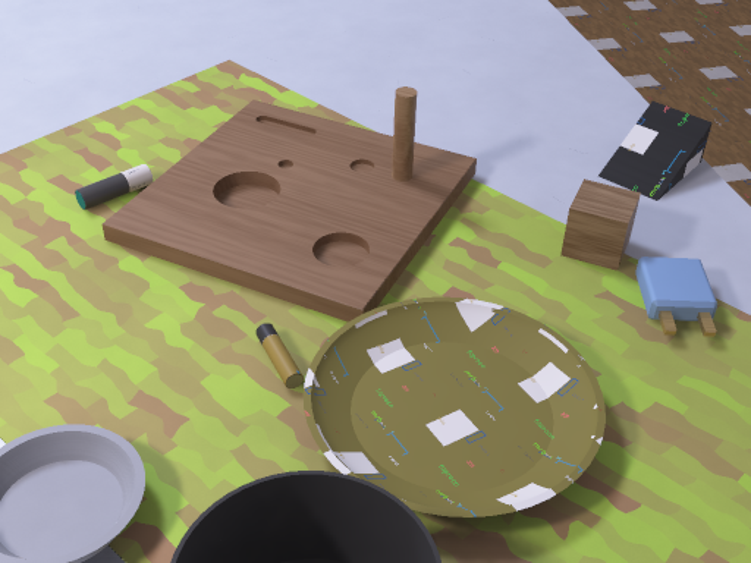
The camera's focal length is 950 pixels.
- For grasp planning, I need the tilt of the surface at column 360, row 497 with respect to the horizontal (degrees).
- ~89°
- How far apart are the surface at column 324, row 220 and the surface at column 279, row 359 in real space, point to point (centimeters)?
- ~12.4cm
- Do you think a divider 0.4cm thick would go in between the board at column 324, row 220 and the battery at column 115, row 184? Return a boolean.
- true
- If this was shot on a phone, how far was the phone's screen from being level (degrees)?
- ~51°
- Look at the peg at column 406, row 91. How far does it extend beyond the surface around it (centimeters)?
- ~6.3cm
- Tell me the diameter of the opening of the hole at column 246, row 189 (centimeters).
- ~4.4cm
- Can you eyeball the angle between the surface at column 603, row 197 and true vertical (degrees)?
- ~90°
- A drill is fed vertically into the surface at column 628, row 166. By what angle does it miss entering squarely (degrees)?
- ~26°
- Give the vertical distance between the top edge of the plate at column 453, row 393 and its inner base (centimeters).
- ~1.3cm
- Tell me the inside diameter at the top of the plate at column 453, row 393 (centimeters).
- ~14.3cm
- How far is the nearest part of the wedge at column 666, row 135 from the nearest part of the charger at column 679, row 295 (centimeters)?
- ~8.2cm
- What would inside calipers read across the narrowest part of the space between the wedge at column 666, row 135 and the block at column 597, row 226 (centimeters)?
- ~5.4cm
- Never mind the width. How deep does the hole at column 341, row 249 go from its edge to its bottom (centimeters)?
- ~0.7cm
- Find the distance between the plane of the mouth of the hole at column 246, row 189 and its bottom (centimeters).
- ~1.1cm
